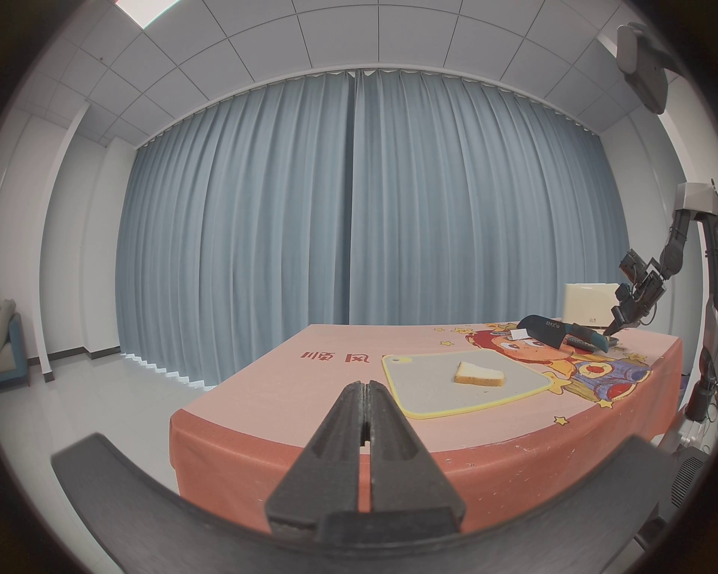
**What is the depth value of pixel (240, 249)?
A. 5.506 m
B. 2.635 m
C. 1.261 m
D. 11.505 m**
C

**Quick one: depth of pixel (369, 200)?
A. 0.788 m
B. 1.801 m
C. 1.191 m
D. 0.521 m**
C

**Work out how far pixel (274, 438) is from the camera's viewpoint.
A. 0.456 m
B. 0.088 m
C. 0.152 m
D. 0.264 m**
C

